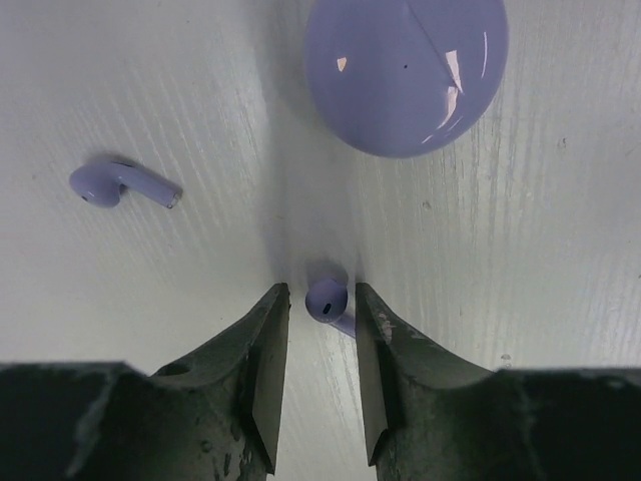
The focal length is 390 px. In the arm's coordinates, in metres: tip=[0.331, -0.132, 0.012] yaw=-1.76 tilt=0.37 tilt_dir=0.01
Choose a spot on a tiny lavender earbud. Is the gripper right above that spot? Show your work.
Tiny lavender earbud: pixel (98, 180)
Going straight down, the gripper lands at: (320, 290)
Offset right in the image ≈ -0.068 m
Offset up in the image ≈ 0.047 m
Image right, in the arm's axes = (cos(yaw), sin(yaw)) = (cos(-1.76), sin(-1.76)) = (-0.188, -0.982)
Image up, in the arm's axes = (-sin(yaw), cos(yaw)) = (0.982, -0.188)
Move = offset right * image right + offset up * image up = -0.068 * (-0.188, -0.982) + 0.047 * (0.982, -0.188) = (0.059, 0.058) m
Goal = tip + move = (0.331, -0.132) + (0.059, 0.058) = (0.390, -0.074) m
Length of the move = sqrt(0.059^2 + 0.058^2) = 0.083 m
Lined up (within 0.02 m)? 0.083 >= 0.02, so no
